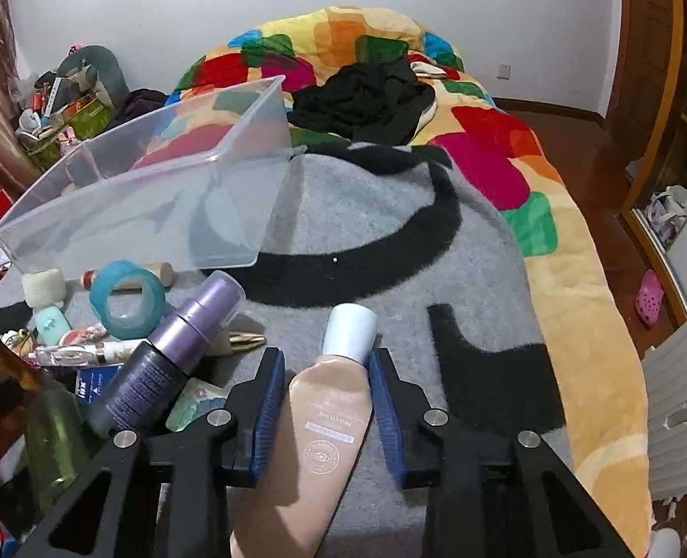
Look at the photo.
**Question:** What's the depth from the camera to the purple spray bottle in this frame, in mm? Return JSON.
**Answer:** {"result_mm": 106}

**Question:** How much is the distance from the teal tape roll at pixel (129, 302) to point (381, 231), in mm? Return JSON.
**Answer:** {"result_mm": 163}

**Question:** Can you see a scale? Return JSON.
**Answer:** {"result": false}

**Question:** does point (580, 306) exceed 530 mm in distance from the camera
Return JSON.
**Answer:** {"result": false}

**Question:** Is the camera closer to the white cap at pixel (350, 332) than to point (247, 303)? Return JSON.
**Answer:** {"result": true}

